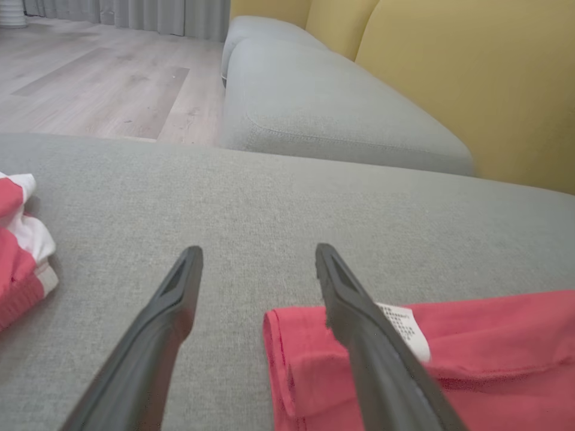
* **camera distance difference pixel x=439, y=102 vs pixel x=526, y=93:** 24.2 cm.
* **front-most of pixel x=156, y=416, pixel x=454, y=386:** Pixel x=156, y=416.
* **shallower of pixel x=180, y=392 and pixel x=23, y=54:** Pixel x=180, y=392.
